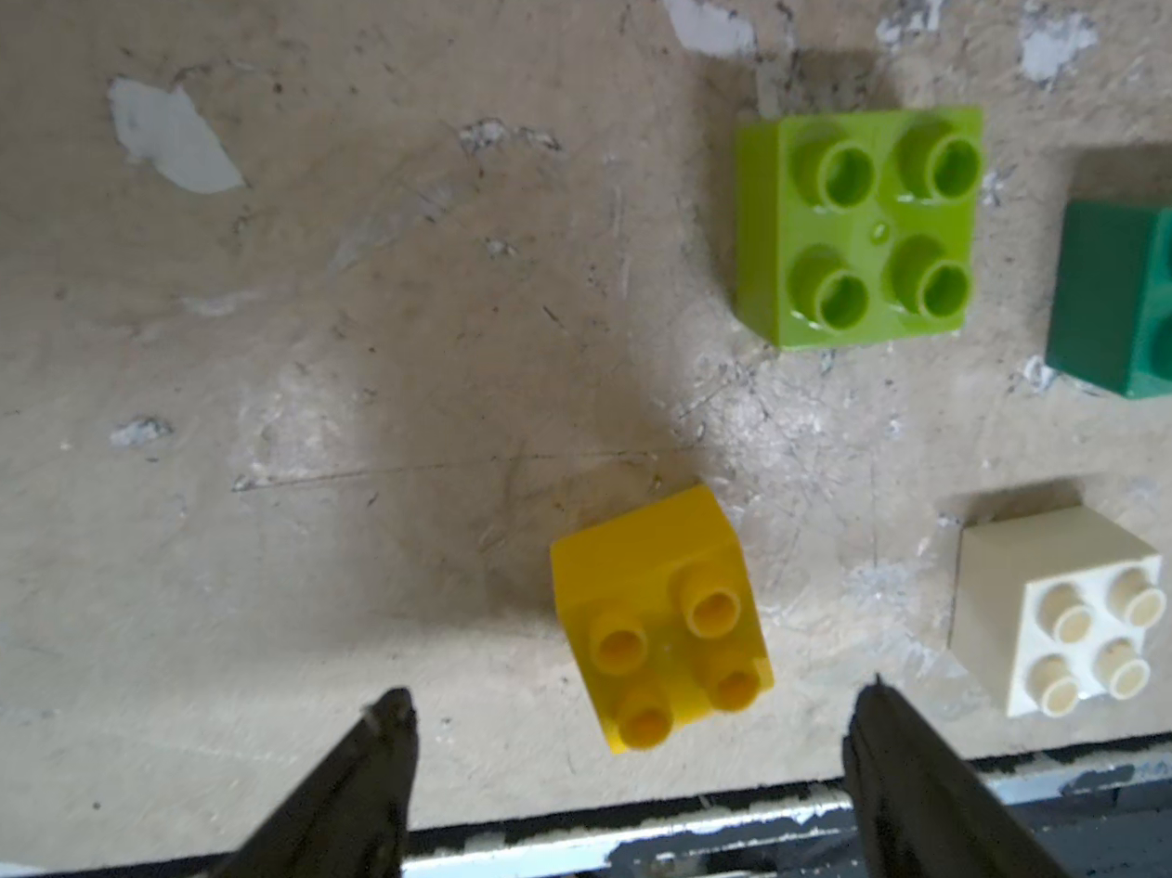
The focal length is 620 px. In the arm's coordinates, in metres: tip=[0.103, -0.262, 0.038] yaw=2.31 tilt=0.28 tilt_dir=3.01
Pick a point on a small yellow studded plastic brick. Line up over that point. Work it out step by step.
Small yellow studded plastic brick: at (661, 618)
Where the gripper would land: (635, 675)
Offset right in the image ≈ 0.005 m
Offset up in the image ≈ 0.009 m
Image right, in the arm's axes = (cos(yaw), sin(yaw)) = (cos(2.31), sin(2.31)) = (-0.674, 0.739)
Image up, in the arm's axes = (-sin(yaw), cos(yaw)) = (-0.739, -0.674)
Move = offset right · image right + offset up · image up = 0.005 · (-0.674, 0.739) + 0.009 · (-0.739, -0.674) = (-0.010, -0.002) m
New position = tip + move = (0.103, -0.262) + (-0.010, -0.002) = (0.093, -0.264) m
Distance to move = √((-0.010)² + (-0.002)²) = 0.010 m
Lined up before moving (within 0.02 m)? 0.010 < 0.02, so yes
